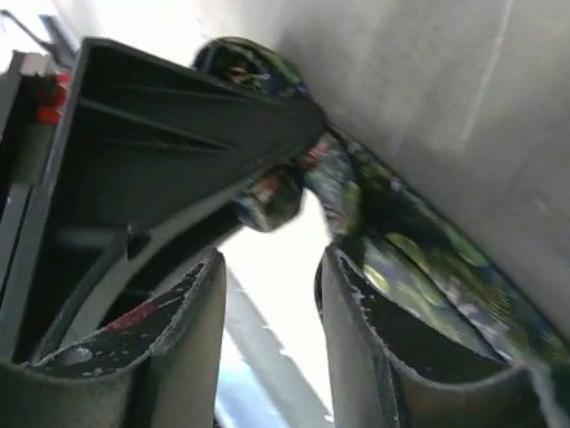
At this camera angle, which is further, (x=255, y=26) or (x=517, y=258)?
(x=255, y=26)

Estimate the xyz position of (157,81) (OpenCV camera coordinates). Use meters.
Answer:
(-0.041, -0.042, 0.160)

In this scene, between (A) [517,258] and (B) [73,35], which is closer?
(A) [517,258]

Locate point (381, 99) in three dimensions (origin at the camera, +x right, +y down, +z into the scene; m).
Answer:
(0.028, -0.034, 0.148)

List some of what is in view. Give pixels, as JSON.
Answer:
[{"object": "tie", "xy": [430, 262]}]

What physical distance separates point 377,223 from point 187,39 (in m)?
0.142

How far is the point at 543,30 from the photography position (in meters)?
0.097

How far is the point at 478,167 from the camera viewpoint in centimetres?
12.9

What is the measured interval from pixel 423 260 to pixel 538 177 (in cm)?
5.3

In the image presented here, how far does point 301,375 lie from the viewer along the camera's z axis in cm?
35.6

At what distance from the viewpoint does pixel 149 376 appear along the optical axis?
0.064 metres

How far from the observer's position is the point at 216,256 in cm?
13.5

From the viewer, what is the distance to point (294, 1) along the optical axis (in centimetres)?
16.1

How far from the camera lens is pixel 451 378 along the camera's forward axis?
6.4 centimetres

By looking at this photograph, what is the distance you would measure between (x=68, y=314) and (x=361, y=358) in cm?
7.0

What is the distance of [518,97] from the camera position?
0.110m
